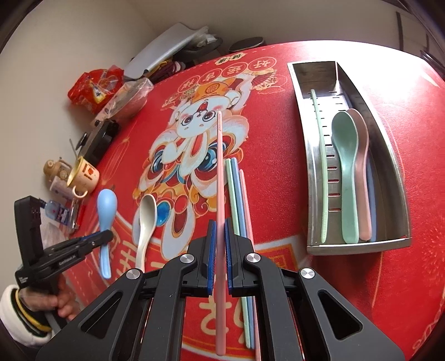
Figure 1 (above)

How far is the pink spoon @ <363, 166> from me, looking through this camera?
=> approximately 12.2 centimeters
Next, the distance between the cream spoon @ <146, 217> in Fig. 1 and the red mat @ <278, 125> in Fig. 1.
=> approximately 23.2 centimeters
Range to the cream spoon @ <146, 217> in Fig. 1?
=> approximately 23.6 centimeters
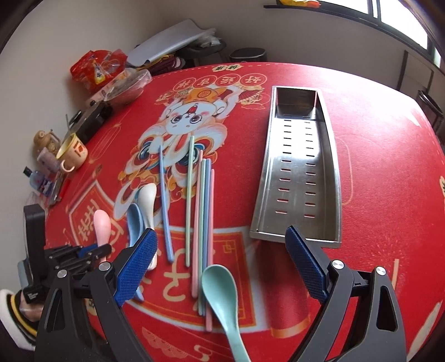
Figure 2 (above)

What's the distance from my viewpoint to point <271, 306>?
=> approximately 15.1 centimeters
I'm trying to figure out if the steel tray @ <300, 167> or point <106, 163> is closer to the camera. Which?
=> the steel tray @ <300, 167>
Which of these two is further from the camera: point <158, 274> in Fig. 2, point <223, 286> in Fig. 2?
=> point <158, 274> in Fig. 2
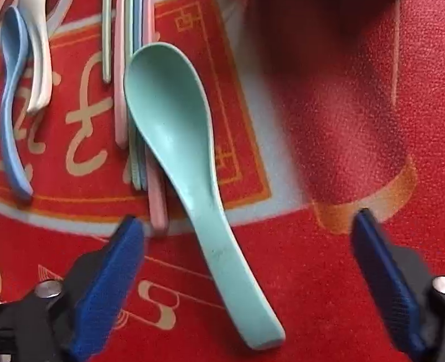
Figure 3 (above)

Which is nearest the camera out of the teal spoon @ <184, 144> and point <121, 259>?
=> point <121, 259>
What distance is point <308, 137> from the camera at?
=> approximately 14.3 centimeters
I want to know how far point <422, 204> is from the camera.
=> approximately 12.4 centimeters
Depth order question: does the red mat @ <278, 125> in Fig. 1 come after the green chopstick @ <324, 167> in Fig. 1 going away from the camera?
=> yes
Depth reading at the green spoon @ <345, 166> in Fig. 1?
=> approximately 13.9 centimeters
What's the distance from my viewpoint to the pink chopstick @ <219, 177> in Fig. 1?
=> approximately 15.3 centimeters
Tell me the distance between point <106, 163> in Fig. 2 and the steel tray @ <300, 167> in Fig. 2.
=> approximately 42.4 centimeters
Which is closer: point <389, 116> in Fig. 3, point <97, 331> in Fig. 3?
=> point <97, 331> in Fig. 3
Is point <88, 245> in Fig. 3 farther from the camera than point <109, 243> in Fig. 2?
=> no
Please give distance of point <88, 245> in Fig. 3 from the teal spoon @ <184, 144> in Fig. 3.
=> approximately 8.5 centimeters
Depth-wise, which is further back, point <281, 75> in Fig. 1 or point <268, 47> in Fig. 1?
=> point <268, 47> in Fig. 1
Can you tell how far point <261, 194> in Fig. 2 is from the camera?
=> approximately 18.0 centimeters
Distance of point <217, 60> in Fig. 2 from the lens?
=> approximately 101.5 centimeters
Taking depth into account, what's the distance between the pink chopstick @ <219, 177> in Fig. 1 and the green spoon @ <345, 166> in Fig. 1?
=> approximately 12.8 centimeters
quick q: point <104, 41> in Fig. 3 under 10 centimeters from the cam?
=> no
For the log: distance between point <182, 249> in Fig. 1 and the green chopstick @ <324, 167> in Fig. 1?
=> approximately 19.4 centimeters
